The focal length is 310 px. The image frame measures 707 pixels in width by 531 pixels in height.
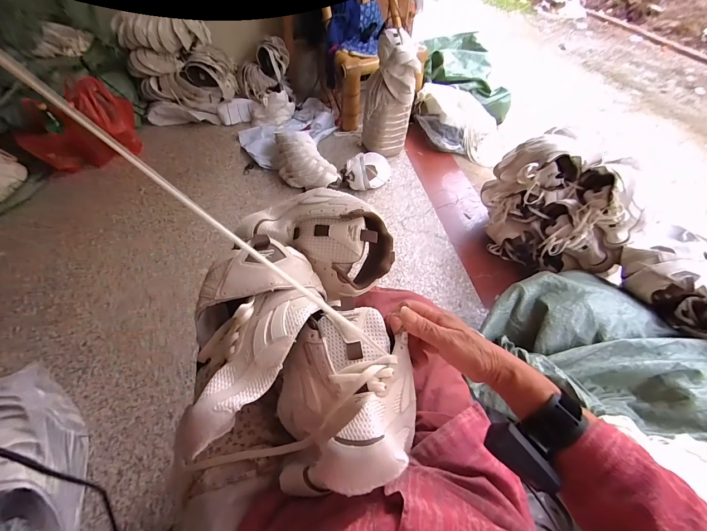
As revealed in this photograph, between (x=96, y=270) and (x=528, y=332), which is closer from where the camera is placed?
(x=528, y=332)

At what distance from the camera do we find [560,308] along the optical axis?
2.540 feet

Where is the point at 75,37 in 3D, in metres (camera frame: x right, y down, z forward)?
(-1.182, -0.971, 1.336)

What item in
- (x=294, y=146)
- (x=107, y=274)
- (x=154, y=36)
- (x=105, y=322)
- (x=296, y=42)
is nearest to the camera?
(x=105, y=322)

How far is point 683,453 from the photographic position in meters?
0.53

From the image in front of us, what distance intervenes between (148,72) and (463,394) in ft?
6.33

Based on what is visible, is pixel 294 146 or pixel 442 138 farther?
pixel 442 138

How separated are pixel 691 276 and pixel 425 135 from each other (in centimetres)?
116.5

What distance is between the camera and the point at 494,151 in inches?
62.34

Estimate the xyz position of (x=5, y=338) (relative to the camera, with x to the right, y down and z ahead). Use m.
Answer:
(-0.937, 0.196, 0.847)

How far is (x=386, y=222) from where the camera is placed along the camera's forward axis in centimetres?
123.9

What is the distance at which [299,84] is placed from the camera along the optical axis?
190.4cm

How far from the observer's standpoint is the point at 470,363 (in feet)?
1.07

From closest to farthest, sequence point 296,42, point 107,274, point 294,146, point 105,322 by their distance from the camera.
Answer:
point 105,322 → point 107,274 → point 294,146 → point 296,42

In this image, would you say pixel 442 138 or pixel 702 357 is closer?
pixel 702 357

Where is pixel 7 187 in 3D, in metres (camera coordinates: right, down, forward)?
(-1.263, -0.284, 1.147)

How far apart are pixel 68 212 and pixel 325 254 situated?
1.29 metres

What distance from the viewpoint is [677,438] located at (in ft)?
1.86

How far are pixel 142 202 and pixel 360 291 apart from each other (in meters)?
1.18

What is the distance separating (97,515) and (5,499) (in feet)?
0.58

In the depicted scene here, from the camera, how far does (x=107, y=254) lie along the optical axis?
105.8cm

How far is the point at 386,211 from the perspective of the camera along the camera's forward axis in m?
1.28

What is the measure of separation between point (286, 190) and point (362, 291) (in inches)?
39.41
